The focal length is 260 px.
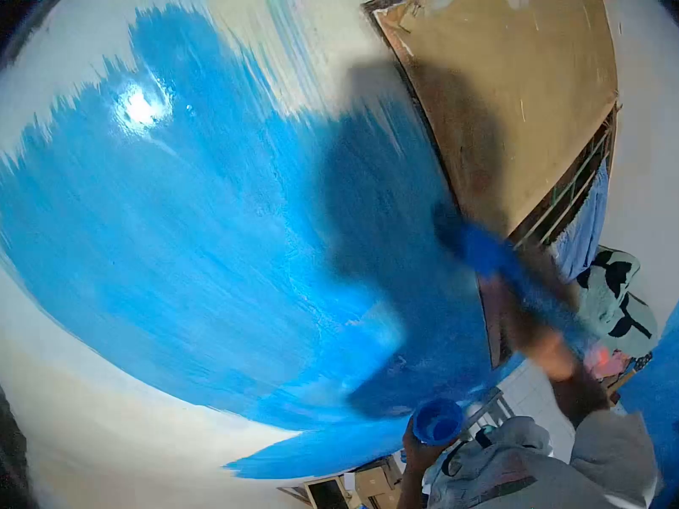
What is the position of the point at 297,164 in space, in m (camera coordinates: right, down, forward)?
(-0.036, -0.076, 0.212)

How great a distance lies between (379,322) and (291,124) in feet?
1.028

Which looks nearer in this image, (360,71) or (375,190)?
(360,71)

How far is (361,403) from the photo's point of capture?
0.594m

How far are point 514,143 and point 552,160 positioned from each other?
0.155 metres

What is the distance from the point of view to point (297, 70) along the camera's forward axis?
164mm

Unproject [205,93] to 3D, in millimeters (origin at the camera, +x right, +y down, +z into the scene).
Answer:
(-101, -120, 149)

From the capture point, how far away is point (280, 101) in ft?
0.575

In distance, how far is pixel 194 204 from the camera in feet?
0.636

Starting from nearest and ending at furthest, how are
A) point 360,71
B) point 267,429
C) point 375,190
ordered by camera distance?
point 360,71 < point 375,190 < point 267,429

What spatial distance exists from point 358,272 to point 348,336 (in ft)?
0.422

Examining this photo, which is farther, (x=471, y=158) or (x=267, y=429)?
(x=267, y=429)

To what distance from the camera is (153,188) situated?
17.1cm

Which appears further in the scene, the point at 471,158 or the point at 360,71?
the point at 471,158

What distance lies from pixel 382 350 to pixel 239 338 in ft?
0.893

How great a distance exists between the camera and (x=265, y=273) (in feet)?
0.865

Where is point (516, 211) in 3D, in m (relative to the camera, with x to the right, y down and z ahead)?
(0.302, -0.075, 0.368)

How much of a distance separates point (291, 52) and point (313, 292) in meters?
0.250

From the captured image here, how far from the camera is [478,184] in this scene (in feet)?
0.982

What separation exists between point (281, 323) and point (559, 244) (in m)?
0.738

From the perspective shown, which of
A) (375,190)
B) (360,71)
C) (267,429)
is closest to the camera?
(360,71)

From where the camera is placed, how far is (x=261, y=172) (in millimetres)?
203

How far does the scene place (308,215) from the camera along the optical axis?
245 mm
